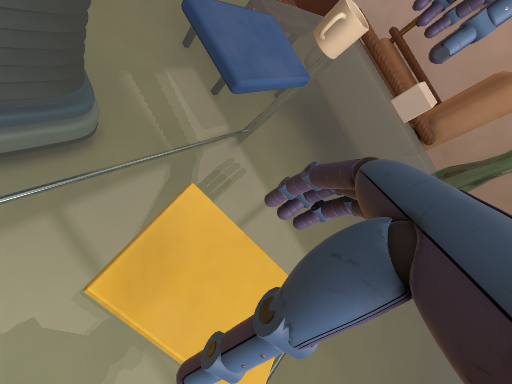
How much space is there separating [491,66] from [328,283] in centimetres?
328.2

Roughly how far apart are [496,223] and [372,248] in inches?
1.20

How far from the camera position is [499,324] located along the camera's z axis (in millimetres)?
50

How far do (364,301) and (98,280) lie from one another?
153mm

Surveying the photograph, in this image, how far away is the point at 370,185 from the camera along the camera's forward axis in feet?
0.346

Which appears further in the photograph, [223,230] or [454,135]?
[454,135]

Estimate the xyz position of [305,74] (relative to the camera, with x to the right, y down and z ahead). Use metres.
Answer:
(0.087, -0.206, 0.443)

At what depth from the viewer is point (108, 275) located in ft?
0.524

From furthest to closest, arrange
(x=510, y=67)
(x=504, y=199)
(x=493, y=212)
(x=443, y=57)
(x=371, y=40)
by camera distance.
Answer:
(x=504, y=199), (x=510, y=67), (x=371, y=40), (x=443, y=57), (x=493, y=212)

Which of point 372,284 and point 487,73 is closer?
point 372,284

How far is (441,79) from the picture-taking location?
8.332 ft

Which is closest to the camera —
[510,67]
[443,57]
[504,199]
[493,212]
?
[493,212]

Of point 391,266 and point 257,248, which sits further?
point 257,248

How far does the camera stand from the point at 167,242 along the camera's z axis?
0.190 meters

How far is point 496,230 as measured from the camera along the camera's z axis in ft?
0.205

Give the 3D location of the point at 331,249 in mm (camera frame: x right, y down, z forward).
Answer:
(26, 20, 87)

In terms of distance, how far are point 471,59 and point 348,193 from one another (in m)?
3.185

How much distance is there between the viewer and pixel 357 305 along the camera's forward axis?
80mm

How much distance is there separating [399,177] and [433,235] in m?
0.033

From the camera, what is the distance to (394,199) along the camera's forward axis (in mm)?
90

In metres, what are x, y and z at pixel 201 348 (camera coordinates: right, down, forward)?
(-0.038, 0.110, 0.177)

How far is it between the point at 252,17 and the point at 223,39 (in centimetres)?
11.4

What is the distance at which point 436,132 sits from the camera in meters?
1.334
